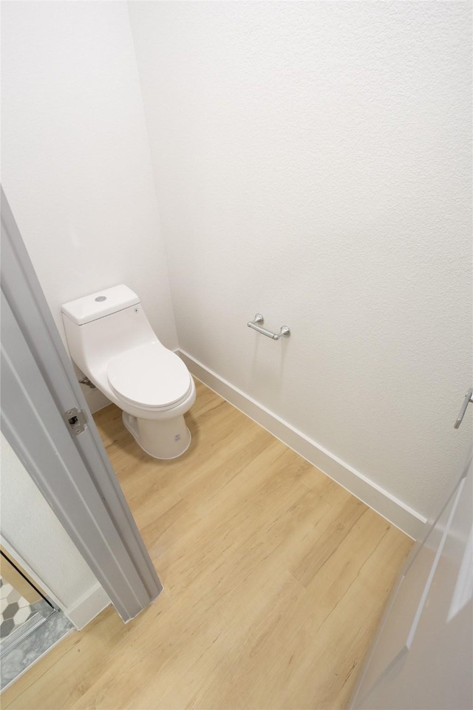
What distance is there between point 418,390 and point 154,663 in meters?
1.21

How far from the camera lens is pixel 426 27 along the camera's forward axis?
69 centimetres

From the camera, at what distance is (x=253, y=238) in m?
1.30

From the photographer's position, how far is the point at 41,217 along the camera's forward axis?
54.8 inches

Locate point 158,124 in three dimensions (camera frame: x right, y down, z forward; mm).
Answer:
(-344, -1016, 1466)

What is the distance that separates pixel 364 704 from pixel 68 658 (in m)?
0.92

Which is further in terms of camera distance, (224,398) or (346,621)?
(224,398)

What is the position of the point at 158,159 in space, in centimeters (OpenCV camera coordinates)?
(-37, -92, 157)

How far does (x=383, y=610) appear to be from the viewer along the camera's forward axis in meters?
1.13

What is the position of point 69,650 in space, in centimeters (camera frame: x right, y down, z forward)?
(-55, 97, 109)

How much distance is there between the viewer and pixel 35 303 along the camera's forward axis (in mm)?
555

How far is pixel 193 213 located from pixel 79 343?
807 mm

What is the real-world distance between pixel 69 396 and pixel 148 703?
39.6 inches

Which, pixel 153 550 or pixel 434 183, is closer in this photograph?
pixel 434 183

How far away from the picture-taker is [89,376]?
159 centimetres

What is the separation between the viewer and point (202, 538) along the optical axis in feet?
4.47

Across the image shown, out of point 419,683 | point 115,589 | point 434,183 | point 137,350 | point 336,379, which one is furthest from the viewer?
point 137,350

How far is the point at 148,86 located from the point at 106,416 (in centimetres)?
163

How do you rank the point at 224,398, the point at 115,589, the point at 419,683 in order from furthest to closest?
the point at 224,398
the point at 115,589
the point at 419,683

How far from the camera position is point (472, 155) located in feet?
2.37

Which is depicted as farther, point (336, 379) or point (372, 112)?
point (336, 379)

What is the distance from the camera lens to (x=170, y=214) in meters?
1.67

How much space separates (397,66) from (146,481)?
1.70 meters
